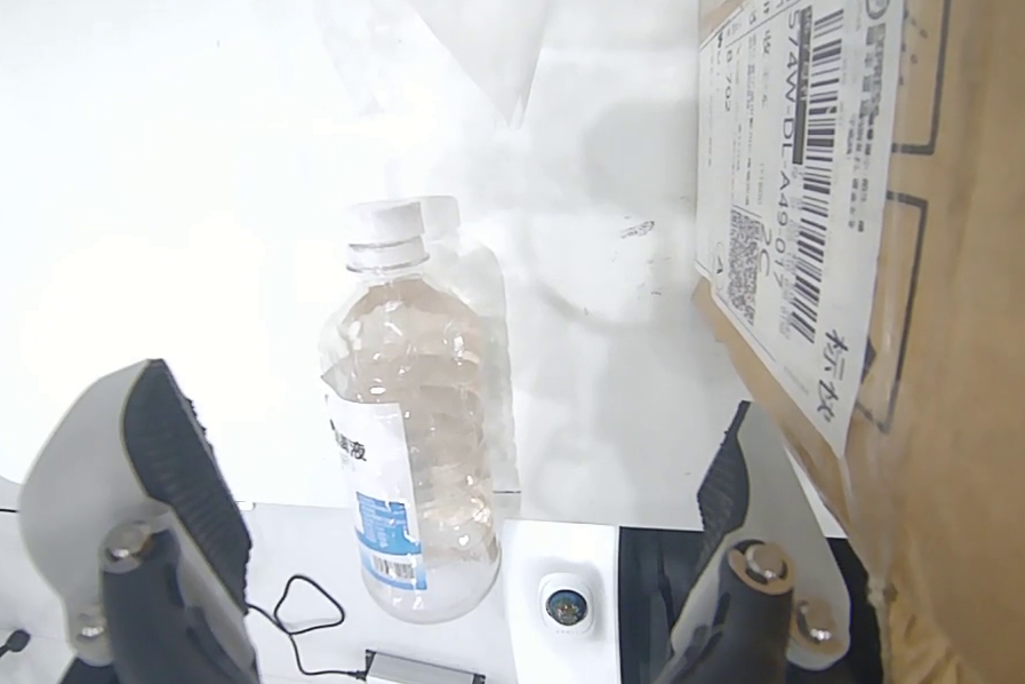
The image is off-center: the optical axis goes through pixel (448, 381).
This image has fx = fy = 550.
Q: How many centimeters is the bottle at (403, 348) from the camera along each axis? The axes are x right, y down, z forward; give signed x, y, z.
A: -2.2, -1.3, 22.0
